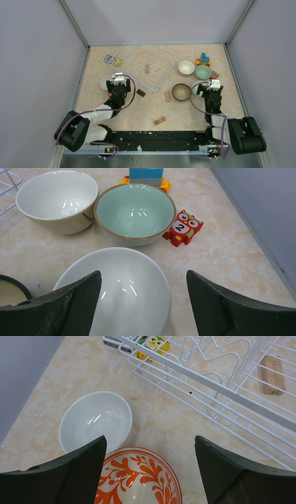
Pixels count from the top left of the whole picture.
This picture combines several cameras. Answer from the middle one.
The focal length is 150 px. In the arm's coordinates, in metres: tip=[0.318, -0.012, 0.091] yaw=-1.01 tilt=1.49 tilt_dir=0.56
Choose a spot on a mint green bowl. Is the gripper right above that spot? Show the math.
Mint green bowl: pixel (134, 212)
Going straight down, the gripper lands at: (142, 295)
Offset right in the image ~ -0.018 m
Offset up in the image ~ 0.140 m
Image right, in the arm's axes = (cos(yaw), sin(yaw)) = (cos(-1.01), sin(-1.01)) = (0.532, -0.847)
Image up, in the arm's axes = (-sin(yaw), cos(yaw)) = (0.847, 0.532)
Move = offset right * image right + offset up * image up = -0.018 * (0.532, -0.847) + 0.140 * (0.847, 0.532) = (0.109, 0.090) m
Goal = tip + move = (0.318, -0.012) + (0.109, 0.090) = (0.427, 0.078) m
Length of the move = sqrt(0.109**2 + 0.090**2) = 0.141 m
Lined up (within 0.02 m)? 0.141 >= 0.02, so no
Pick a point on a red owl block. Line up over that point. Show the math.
Red owl block: pixel (183, 229)
Going straight down, the gripper lands at: (142, 295)
Offset right in the image ~ 0.070 m
Offset up in the image ~ 0.119 m
Image right, in the arm's axes = (cos(yaw), sin(yaw)) = (cos(-1.01), sin(-1.01)) = (0.532, -0.847)
Image up, in the arm's axes = (-sin(yaw), cos(yaw)) = (0.847, 0.532)
Move = offset right * image right + offset up * image up = 0.070 * (0.532, -0.847) + 0.119 * (0.847, 0.532) = (0.138, 0.004) m
Goal = tip + move = (0.318, -0.012) + (0.138, 0.004) = (0.456, -0.008) m
Length of the move = sqrt(0.138**2 + 0.004**2) = 0.138 m
Lined up to begin with (within 0.02 m)? 0.138 >= 0.02, so no
